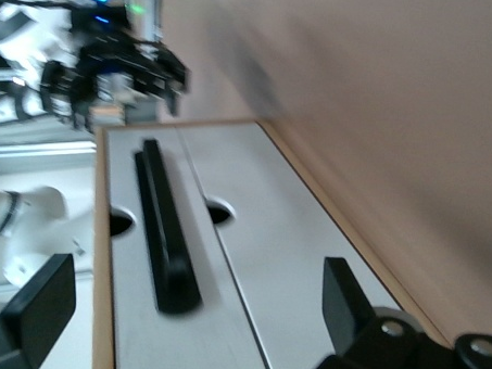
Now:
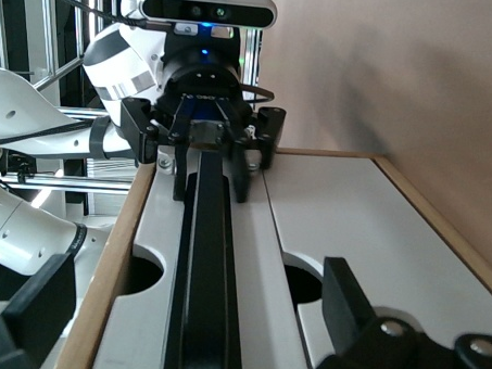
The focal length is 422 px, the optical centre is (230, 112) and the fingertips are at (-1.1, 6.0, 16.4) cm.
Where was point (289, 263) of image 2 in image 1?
[211, 206]
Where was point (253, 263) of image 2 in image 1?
[188, 209]
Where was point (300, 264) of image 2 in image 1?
[218, 206]
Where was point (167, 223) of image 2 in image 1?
[126, 187]
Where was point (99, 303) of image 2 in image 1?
[103, 247]
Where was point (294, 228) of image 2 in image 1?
[208, 179]
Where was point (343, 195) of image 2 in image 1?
[238, 152]
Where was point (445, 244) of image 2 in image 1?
[303, 184]
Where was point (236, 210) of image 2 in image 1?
[169, 172]
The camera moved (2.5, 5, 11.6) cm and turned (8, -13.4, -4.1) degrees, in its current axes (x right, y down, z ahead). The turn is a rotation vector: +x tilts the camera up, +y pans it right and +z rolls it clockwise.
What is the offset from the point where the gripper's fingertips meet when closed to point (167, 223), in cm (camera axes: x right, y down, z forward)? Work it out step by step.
In image 1: (126, 187)
Lens distortion: small
With the camera's turn undone = (126, 187) rotated by (-8, 13.4, 4.1) degrees = (218, 242)
Disparity in x = 218 − 167 = 51 px
Pixels from centre = 218 − 230 = -12 px
Depth = (focal length × move right − pixels from centre × move ahead) / disparity = (422 × 2.5 − (-12) × 11.6) / 51 = (1055 − (-139.2)) / 51 = 1194.2 / 51 = 23.4 cm
Right of the camera = (x − centre x) × depth / focal length = (167 − 230) × 23.4 / 422 = -3.5 cm
Down from the camera = (y − centre y) × depth / focal length = (223 − 112) × 23.4 / 422 = 6.2 cm
Offset = (right, down, depth) − fingertips = (-3.5, 6.2, 23.4) − (-1.1, 6.0, 16.4) = (-2.4, 0.2, 7.0) cm
Would closing now pinch that exact spot? no
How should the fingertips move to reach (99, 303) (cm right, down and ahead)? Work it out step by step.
In image 1: (103, 247)
Lens distortion: small
With the camera's turn undone = (103, 247) rotated by (-8, 13.4, 4.1) degrees = (190, 301)
Disparity in x = 190 − 99 = 91 px
Pixels from centre = 190 − 230 = -40 px
Depth = (focal length × move right − pixels from centre × move ahead) / disparity = (422 × 2.5 − (-40) × 11.6) / 91 = (1055 − (-464)) / 91 = 1519 / 91 = 16.7 cm
Right of the camera = (x − centre x) × depth / focal length = (99 − 230) × 16.7 / 422 = -5.2 cm
Down from the camera = (y − centre y) × depth / focal length = (303 − 112) × 16.7 / 422 = 7.6 cm
Offset = (right, down, depth) − fingertips = (-5.2, 7.6, 16.7) − (-1.1, 6.0, 16.4) = (-4.1, 1.6, 0.3) cm
Would closing now pinch that exact spot? maybe
